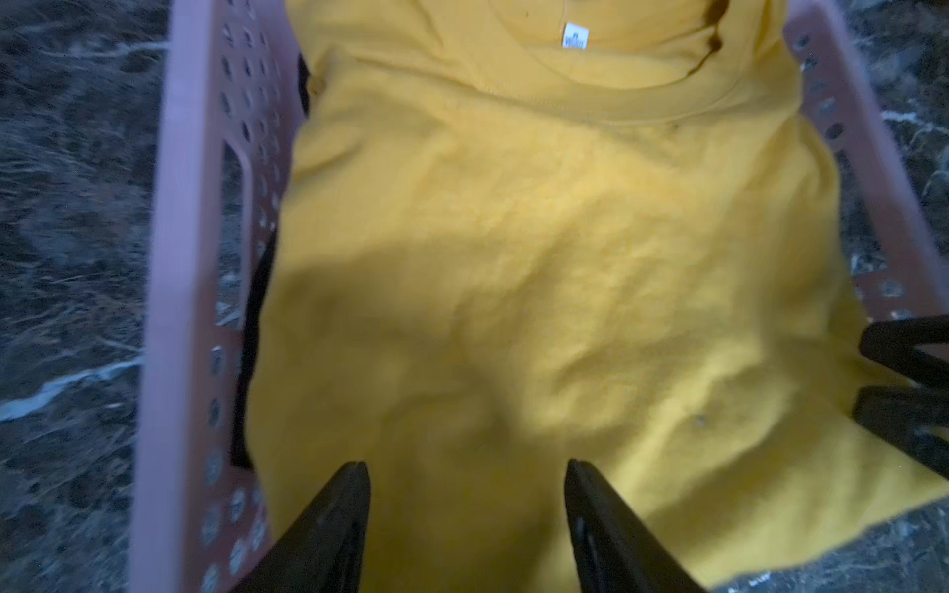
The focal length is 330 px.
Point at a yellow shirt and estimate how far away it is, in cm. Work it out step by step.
Location: (558, 280)
Edge pixels: (267, 295), (852, 295)
Size in pixels = 852 - 267 = 585 px
Actual size: about 23.3 cm
Distance = focal length * actual size / size in pixels = 330 * 23.3 / 585 = 13.1 cm
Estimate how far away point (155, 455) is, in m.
0.088
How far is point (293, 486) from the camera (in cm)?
9.6
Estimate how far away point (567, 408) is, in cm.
11.1
